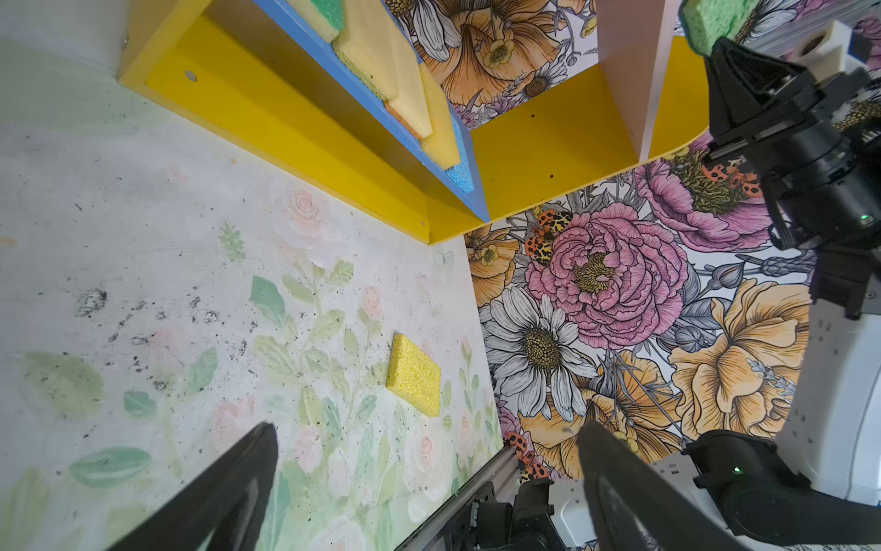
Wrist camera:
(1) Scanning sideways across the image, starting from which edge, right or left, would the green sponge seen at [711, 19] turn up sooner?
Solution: right
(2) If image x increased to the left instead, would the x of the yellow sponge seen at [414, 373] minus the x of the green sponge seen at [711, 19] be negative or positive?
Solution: positive
